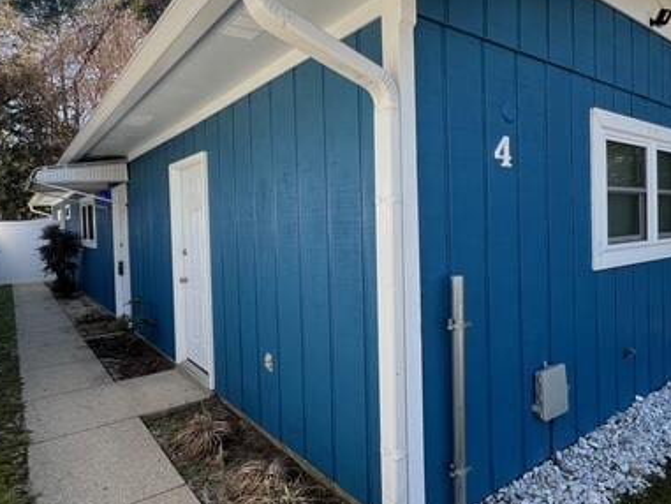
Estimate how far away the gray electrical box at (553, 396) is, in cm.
295.9
